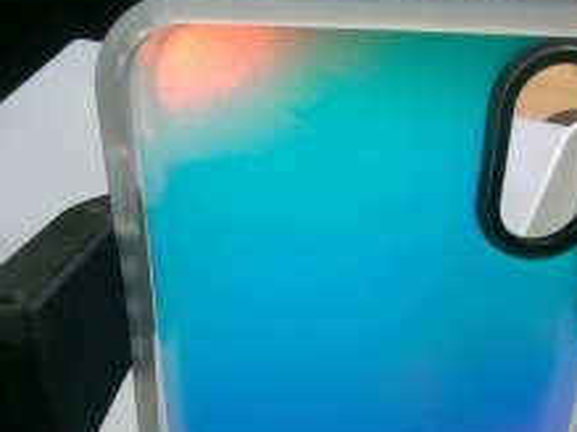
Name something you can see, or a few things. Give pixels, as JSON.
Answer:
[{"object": "phone case", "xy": [375, 301]}]

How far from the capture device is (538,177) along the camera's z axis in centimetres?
36.3

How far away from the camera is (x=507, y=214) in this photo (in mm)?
352

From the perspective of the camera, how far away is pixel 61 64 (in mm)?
649

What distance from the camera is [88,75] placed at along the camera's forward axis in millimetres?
618

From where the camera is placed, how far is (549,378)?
3.22 inches

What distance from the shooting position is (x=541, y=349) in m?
0.080

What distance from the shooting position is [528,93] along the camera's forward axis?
0.446 metres

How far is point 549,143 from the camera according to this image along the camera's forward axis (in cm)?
37.9
